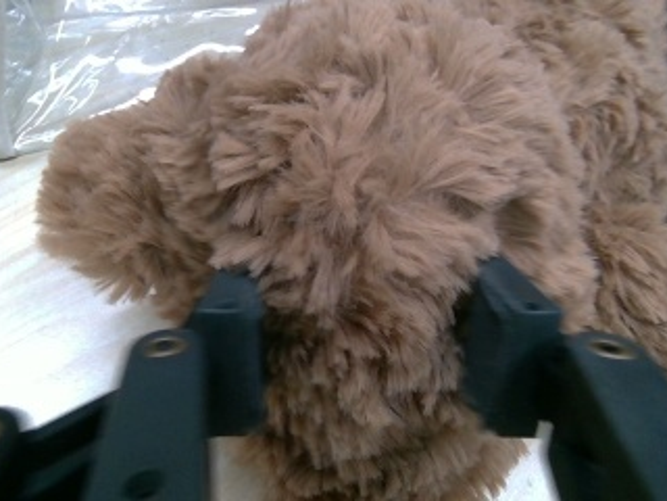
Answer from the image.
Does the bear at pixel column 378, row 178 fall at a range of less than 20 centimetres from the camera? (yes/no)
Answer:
Yes.
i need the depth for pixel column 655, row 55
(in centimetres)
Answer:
15.7 centimetres.
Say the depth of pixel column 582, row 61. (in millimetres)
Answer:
143 millimetres.
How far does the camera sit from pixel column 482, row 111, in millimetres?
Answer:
99 millimetres.
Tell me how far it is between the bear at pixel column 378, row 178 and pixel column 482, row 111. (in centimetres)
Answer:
3.0 centimetres.
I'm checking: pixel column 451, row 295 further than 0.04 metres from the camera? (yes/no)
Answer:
Yes.
